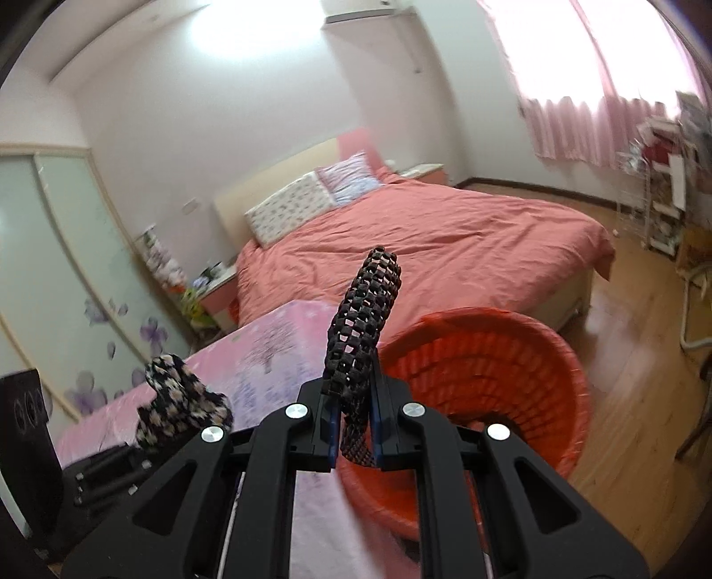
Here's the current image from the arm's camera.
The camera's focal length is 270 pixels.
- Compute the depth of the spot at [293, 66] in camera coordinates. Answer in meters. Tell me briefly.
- Around 1.78 metres.
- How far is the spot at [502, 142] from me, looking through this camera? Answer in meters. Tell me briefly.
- I'd estimate 2.09 metres.
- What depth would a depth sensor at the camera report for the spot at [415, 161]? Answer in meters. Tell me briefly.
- Maybe 2.49 metres.
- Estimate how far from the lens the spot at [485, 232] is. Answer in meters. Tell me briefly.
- Maybe 0.95 metres.
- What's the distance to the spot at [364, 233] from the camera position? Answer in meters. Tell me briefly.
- Roughly 1.46 metres.
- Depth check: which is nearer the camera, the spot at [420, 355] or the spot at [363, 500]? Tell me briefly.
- The spot at [363, 500] is closest.
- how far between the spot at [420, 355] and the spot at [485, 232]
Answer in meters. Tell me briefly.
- They're about 0.77 metres apart.
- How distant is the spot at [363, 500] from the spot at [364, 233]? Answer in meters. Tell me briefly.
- I'd say 1.36 metres.
